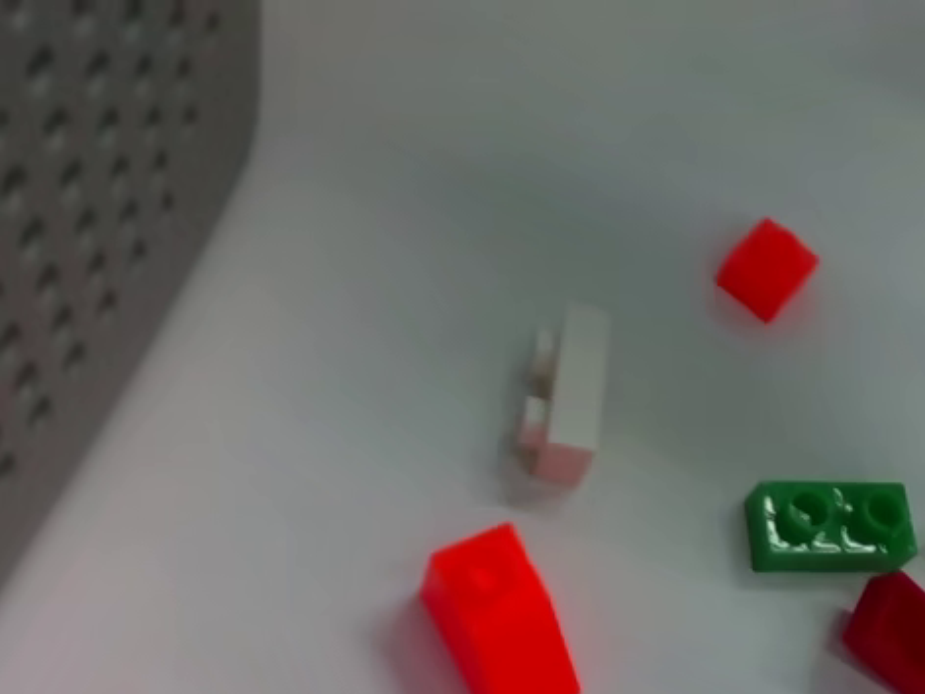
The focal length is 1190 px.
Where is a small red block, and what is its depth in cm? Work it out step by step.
Pixel: (769, 265)
Endpoints: (739, 301), (794, 236)
Span in pixels = √((794 - 739)² + (301 - 236)²) = 85 px
Physical span ≈ 1.8 cm
Depth = focal length × physical span / span in pixels = 1190 × 1.8 / 85 = 25.2 cm
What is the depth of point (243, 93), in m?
0.21
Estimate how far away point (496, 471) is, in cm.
23.4
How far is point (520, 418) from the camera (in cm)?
24.0
